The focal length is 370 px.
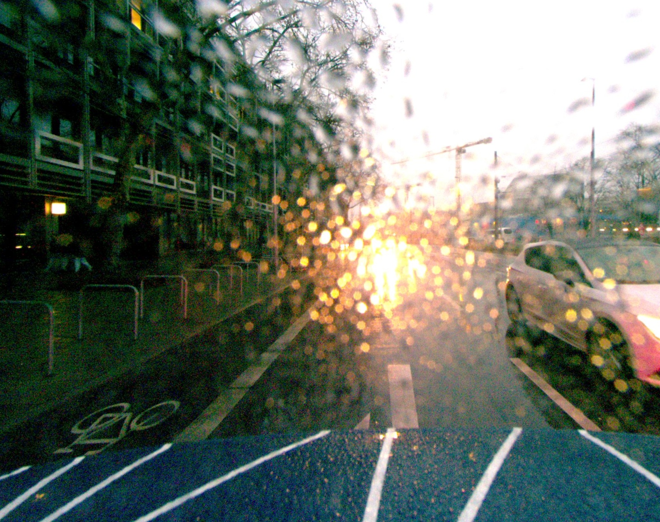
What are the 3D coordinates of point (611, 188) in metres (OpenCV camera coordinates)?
(42.99, -10.84, 49.86)

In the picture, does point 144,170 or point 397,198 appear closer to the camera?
point 144,170

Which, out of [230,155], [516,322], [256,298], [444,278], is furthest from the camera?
[230,155]

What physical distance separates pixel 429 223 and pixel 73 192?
2341 inches

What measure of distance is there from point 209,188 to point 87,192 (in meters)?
15.1

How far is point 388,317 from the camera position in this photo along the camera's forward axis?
303 inches

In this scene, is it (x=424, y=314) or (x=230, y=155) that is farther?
(x=230, y=155)

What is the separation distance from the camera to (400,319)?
747 cm

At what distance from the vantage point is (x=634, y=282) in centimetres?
458

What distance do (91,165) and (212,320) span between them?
13.5 metres

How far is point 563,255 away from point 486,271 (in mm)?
11334

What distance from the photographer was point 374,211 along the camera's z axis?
203ft

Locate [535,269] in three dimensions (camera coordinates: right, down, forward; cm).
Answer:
(312, 14, 519)

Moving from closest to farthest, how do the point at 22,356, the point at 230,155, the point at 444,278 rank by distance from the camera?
the point at 22,356 → the point at 444,278 → the point at 230,155

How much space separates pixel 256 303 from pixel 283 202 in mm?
45296

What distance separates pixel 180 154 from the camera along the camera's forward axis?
2526cm

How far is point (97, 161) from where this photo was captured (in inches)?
799

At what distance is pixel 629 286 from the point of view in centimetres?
448

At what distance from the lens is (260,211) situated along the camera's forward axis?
137 feet

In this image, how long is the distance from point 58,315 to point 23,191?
10.1 m

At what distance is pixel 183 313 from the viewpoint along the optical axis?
929 centimetres

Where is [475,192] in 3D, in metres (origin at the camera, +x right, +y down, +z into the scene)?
(16.87, -7.79, 40.27)
